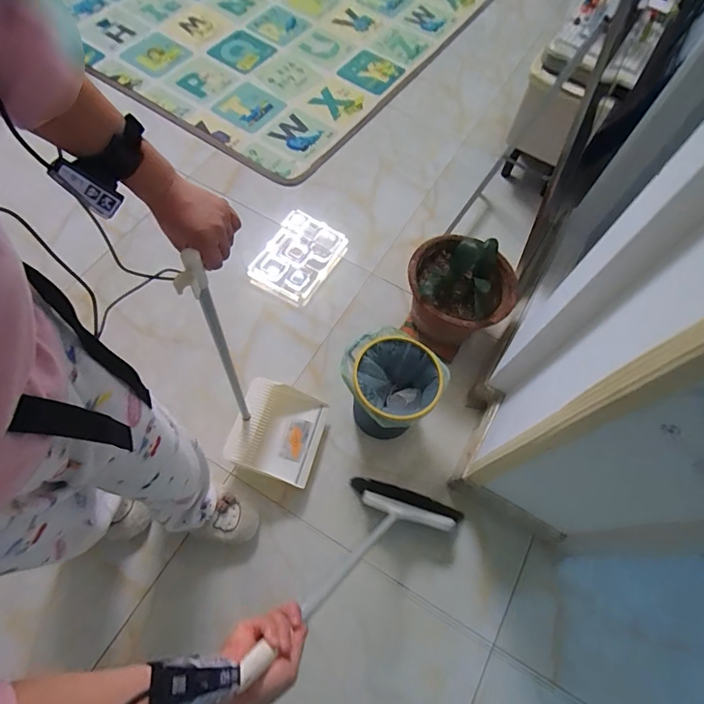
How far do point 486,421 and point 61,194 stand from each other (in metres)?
1.404

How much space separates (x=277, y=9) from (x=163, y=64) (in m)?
0.672

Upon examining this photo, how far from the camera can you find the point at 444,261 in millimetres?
1402

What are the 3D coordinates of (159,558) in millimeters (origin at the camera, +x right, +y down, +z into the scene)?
(-506, 542, 1168)

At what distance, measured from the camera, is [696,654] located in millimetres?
1254

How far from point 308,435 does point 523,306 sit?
793 mm

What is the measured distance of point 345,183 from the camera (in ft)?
6.053

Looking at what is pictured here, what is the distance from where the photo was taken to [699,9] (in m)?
1.704

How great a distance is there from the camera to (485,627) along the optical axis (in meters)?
1.136

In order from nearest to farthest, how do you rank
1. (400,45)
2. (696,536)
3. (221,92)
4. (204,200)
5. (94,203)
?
1. (94,203)
2. (204,200)
3. (696,536)
4. (221,92)
5. (400,45)

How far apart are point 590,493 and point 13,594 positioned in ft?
4.684

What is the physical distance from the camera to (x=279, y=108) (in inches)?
75.72

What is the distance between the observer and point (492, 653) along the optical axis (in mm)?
1115

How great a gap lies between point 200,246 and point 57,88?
7.75 inches

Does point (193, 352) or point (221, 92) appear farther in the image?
point (221, 92)

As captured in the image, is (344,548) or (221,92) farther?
(221,92)

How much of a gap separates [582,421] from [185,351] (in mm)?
1103

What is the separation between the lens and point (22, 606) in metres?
1.118

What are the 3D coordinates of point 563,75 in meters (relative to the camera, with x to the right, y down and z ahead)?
(0.677, -0.886, 1.425)

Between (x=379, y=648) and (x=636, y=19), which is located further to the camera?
(x=636, y=19)

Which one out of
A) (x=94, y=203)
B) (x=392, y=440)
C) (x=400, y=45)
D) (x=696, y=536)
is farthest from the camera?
(x=400, y=45)

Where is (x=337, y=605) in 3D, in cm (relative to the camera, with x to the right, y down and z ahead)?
(-3.8, 65.4, 114.9)

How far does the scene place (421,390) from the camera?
1215 millimetres
